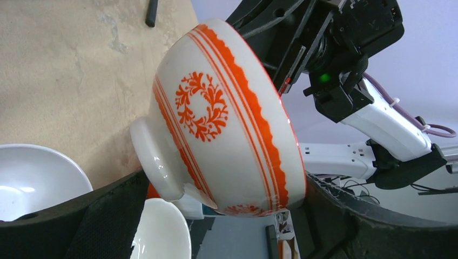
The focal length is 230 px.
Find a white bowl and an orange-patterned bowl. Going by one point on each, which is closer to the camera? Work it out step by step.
White bowl: pixel (43, 180), depth ≈ 19.5 cm
Orange-patterned bowl: pixel (214, 137), depth ≈ 9.4 cm
Depths: 9.4 < 19.5
Answer: orange-patterned bowl
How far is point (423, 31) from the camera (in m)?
0.547
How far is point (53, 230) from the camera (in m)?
0.068
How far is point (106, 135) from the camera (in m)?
0.295
